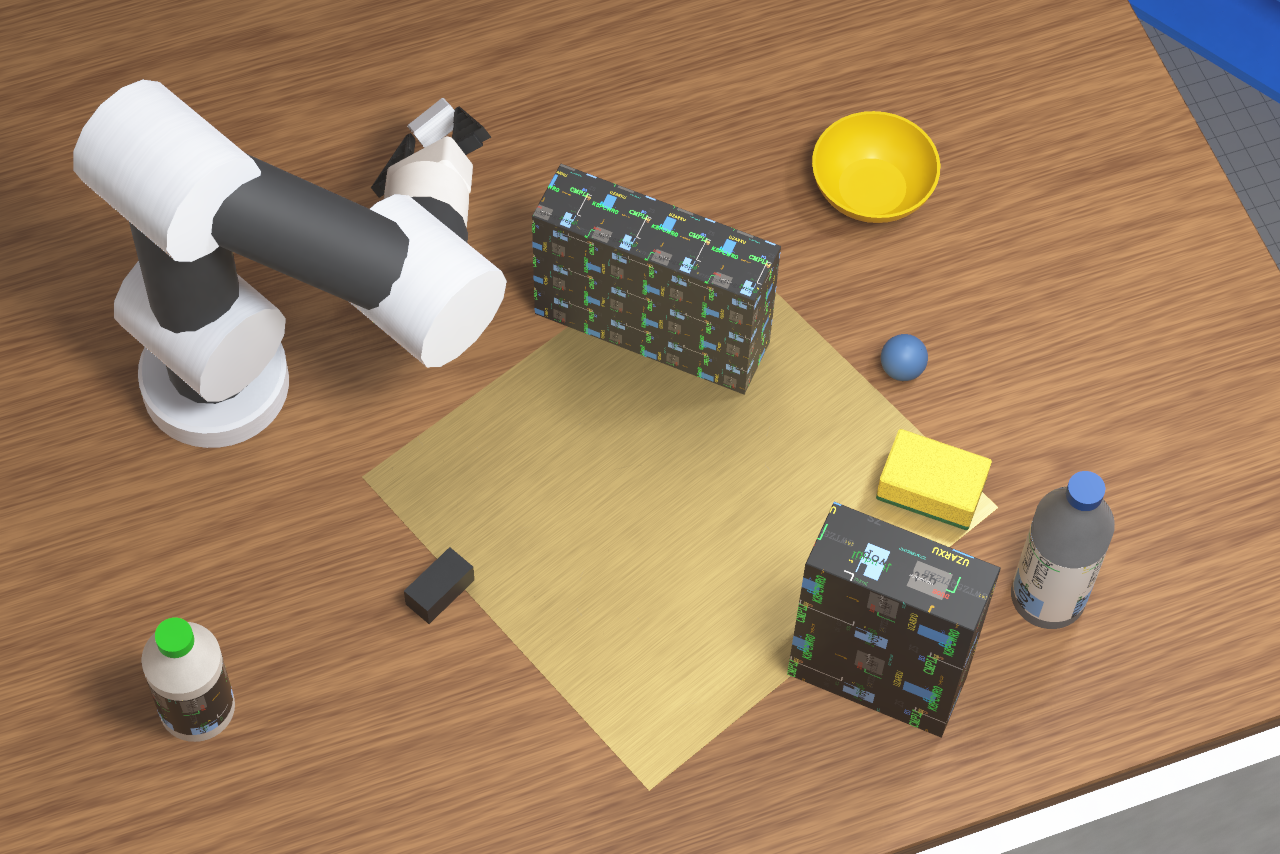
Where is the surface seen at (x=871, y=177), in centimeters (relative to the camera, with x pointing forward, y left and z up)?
(255.7, -21.9, 23.6)

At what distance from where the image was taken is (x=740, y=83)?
2611mm

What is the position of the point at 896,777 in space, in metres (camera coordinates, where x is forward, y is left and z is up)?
(2.272, -0.216, -0.295)

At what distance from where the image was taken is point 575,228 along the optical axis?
2331 mm

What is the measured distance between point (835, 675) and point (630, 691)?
176 millimetres

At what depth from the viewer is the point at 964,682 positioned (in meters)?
2.308

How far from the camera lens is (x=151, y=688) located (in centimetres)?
220.5

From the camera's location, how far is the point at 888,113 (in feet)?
8.352

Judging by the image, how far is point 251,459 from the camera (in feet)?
7.892

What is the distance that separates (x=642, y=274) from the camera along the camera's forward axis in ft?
7.681

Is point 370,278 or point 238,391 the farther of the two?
point 238,391

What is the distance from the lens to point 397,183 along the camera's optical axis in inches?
91.15

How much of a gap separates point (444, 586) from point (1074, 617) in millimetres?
544

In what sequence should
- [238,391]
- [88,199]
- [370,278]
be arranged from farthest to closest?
[88,199] → [238,391] → [370,278]

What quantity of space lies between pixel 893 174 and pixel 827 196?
93mm

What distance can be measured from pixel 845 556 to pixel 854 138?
576mm

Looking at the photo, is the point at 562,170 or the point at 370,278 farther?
the point at 562,170
